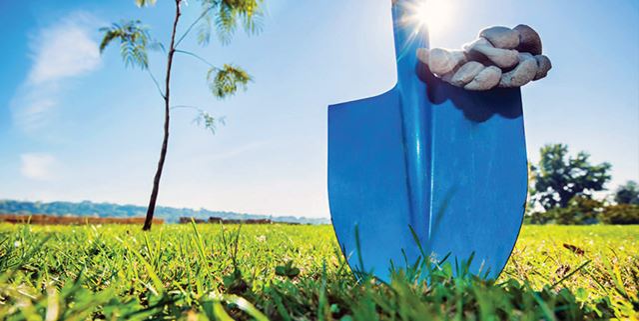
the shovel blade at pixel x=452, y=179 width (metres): 0.223
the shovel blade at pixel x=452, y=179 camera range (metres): 0.490
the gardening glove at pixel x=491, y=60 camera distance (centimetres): 48.9
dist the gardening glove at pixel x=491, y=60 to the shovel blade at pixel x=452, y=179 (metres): 0.135
